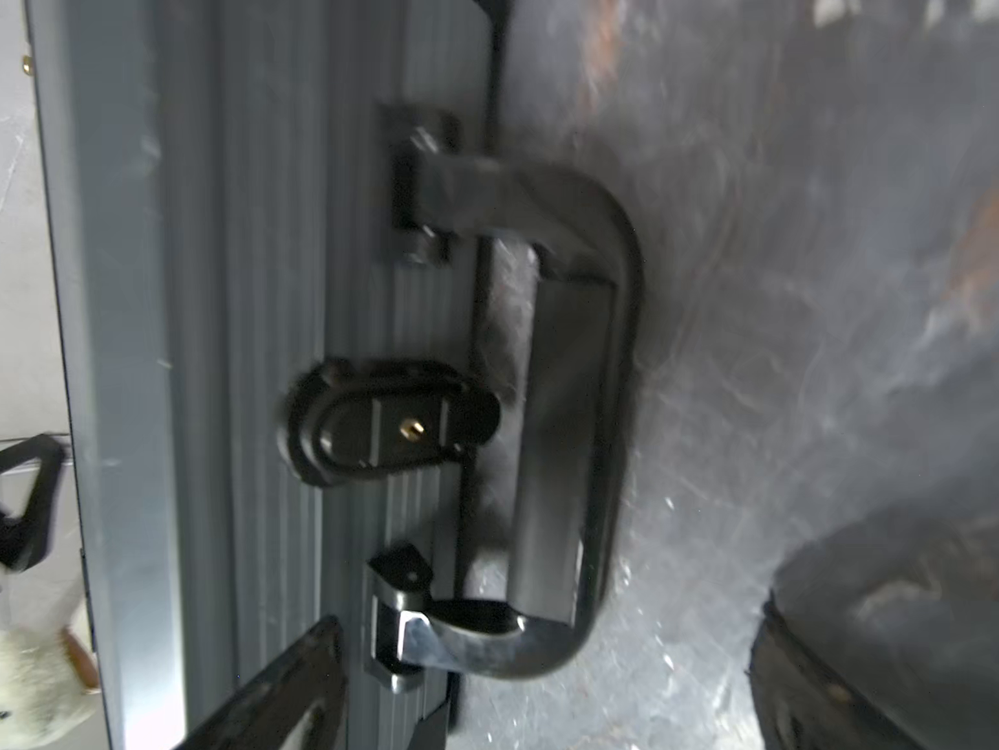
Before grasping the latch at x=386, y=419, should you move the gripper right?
No
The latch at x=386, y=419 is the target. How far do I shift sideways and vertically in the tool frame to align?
It's 4.8 centimeters left and 2.8 centimeters up in the gripper's frame.
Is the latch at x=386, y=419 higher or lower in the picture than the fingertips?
In the picture, the latch at x=386, y=419 appears higher than the fingertips.
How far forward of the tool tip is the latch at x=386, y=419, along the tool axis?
Roughly 3.9 centimeters ahead of the tips.
